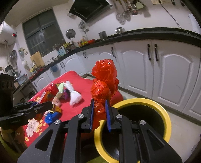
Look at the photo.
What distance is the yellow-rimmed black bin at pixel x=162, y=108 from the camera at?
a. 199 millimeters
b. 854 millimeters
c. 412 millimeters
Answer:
a
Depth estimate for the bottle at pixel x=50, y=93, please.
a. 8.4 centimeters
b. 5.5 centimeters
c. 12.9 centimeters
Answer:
c
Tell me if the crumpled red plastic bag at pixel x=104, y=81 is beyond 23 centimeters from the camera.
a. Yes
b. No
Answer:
b
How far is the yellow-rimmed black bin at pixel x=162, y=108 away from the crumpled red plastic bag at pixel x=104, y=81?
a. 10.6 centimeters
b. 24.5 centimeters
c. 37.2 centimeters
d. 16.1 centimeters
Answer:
b
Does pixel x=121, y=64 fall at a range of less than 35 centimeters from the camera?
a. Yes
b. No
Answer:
b
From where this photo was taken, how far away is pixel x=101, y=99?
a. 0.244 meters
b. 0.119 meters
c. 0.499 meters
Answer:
b
